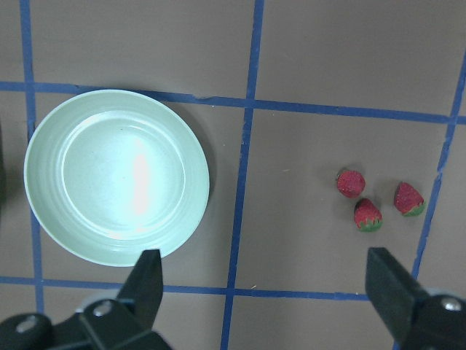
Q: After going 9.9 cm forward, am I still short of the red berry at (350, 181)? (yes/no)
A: Yes
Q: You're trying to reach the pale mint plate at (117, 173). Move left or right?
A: left
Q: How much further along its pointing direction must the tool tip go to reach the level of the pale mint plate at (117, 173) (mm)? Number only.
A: 231
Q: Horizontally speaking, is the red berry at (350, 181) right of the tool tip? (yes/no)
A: Yes
